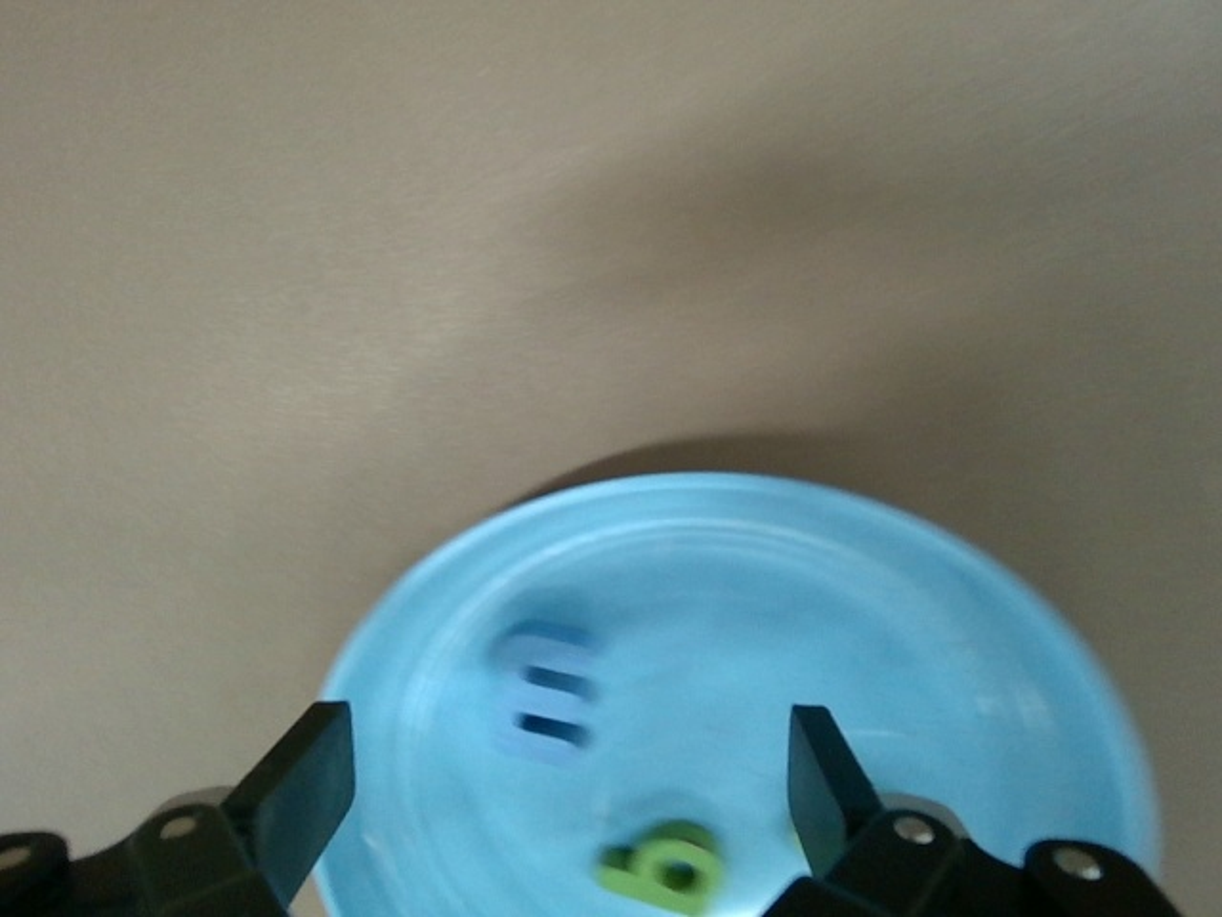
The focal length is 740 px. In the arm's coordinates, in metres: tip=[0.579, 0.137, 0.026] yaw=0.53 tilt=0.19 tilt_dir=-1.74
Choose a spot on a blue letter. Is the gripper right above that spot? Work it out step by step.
Blue letter: at (550, 688)
Spot straight below the gripper: (589, 684)
Error right in the image ≈ -0.009 m
Error up in the image ≈ 0.001 m
Image right, in the arm's axes = (cos(yaw), sin(yaw)) = (cos(0.53), sin(0.53)) = (0.863, 0.506)
Image up, in the arm's axes = (-sin(yaw), cos(yaw)) = (-0.506, 0.863)
Move = error right × image right + error up × image up = -0.009 × (0.863, 0.506) + 0.001 × (-0.506, 0.863) = (-0.008, -0.004) m
Goal = tip + move = (0.579, 0.137) + (-0.008, -0.004) = (0.571, 0.133) m
Length of the move = √((-0.008)² + (-0.004)²) = 0.009 m
Lined up (within 0.02 m)? 0.009 < 0.02, so yes
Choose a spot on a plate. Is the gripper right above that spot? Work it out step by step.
Plate: at (879, 633)
Spot straight below the gripper: (589, 684)
Error right in the image ≈ 0.072 m
Error up in the image ≈ 0.017 m
Image right, in the arm's axes = (cos(yaw), sin(yaw)) = (cos(0.53), sin(0.53)) = (0.863, 0.506)
Image up, in the arm's axes = (-sin(yaw), cos(yaw)) = (-0.506, 0.863)
Move = error right × image right + error up × image up = 0.072 × (0.863, 0.506) + 0.017 × (-0.506, 0.863) = (0.054, 0.051) m
Goal = tip + move = (0.579, 0.137) + (0.054, 0.051) = (0.633, 0.188) m
Length of the move = √(0.054² + 0.051²) = 0.074 m
Lined up (within 0.02 m)? 0.074 ≥ 0.02, so no
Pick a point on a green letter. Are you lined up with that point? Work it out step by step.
Green letter: at (663, 864)
Spot straight below the gripper: (589, 684)
Error right in the image ≈ 0.019 m
Error up in the image ≈ -0.052 m
Image right, in the arm's axes = (cos(yaw), sin(yaw)) = (cos(0.53), sin(0.53)) = (0.863, 0.506)
Image up, in the arm's axes = (-sin(yaw), cos(yaw)) = (-0.506, 0.863)
Move = error right × image right + error up × image up = 0.019 × (0.863, 0.506) + (-0.052) × (-0.506, 0.863) = (0.043, -0.035) m
Goal = tip + move = (0.579, 0.137) + (0.043, -0.035) = (0.622, 0.102) m
Length of the move = √(0.043² + (-0.035)²) = 0.055 m
Lined up (within 0.02 m)? 0.055 ≥ 0.02, so no
